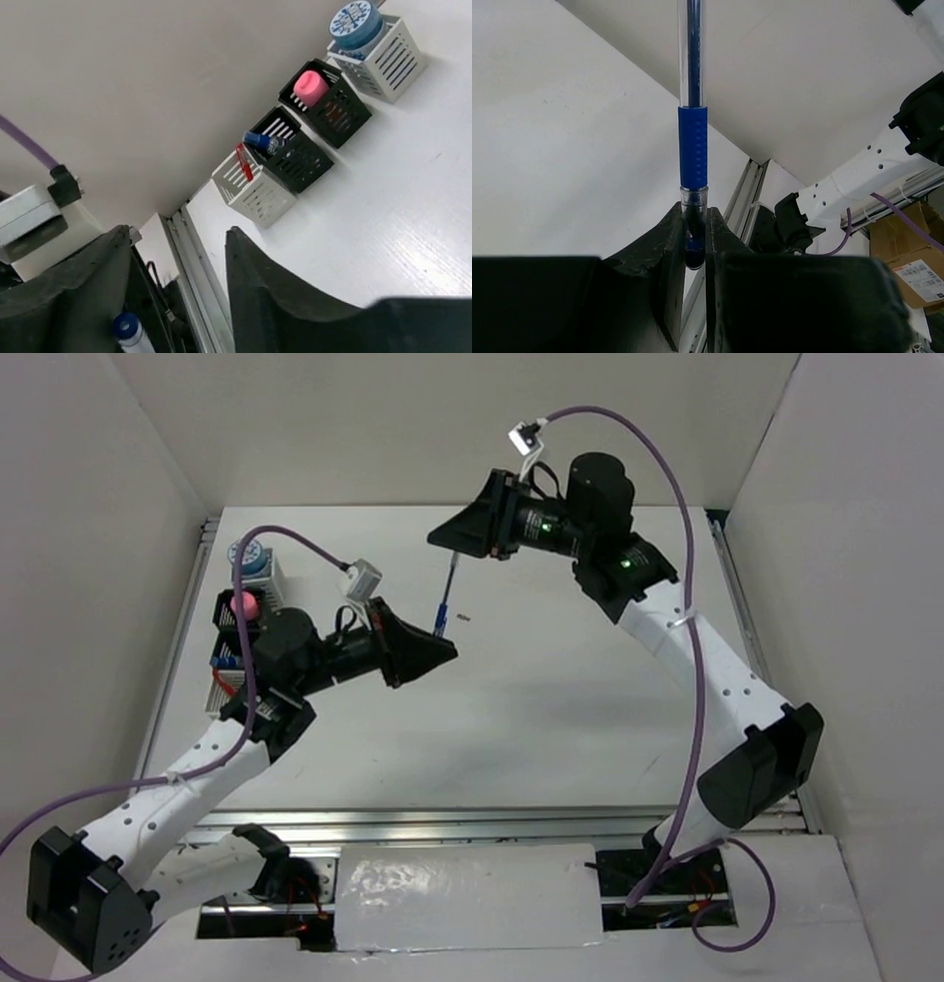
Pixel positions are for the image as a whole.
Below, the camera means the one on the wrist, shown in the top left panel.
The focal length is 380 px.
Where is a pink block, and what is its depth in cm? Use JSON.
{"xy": [310, 85], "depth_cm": 53.7}
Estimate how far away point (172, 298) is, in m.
0.721
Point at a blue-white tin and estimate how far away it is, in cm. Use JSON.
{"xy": [354, 22], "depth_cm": 50.6}
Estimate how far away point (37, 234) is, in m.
0.223
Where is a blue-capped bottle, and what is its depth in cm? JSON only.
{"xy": [258, 139], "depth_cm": 59.8}
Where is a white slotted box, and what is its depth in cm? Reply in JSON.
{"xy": [384, 58], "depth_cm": 52.1}
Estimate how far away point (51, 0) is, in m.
0.573
